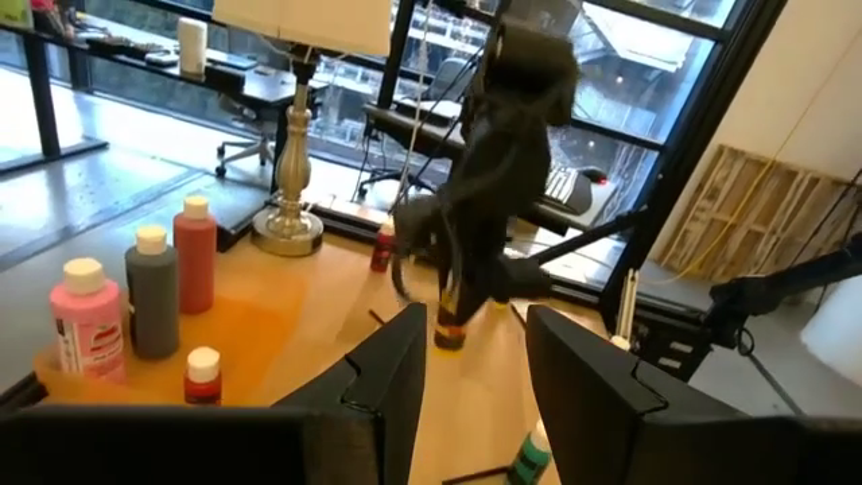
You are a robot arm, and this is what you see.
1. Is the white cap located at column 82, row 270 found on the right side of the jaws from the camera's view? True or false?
False.
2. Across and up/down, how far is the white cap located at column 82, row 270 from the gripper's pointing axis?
Left 32.4 cm, down 9.5 cm.
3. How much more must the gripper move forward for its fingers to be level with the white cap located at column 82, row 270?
Roughly 25.5 cm.
